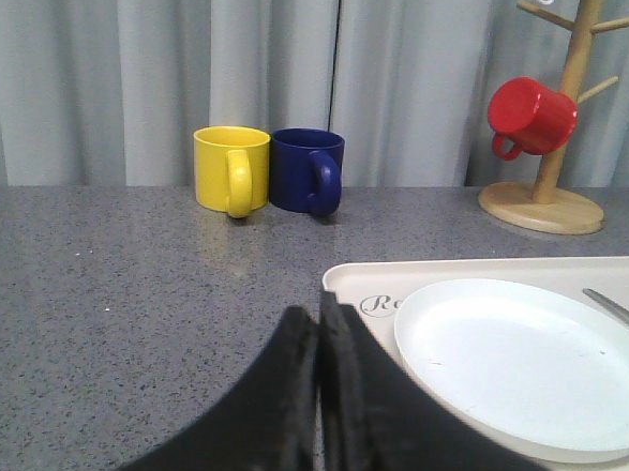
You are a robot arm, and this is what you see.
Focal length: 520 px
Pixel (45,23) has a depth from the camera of 58.4 cm.
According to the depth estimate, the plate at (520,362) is 39.0 cm from the camera.
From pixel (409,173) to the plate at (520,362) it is 38.2 cm.
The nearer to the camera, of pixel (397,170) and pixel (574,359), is pixel (574,359).
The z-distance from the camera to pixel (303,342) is 10.0 cm.
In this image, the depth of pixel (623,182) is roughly 80.5 cm.
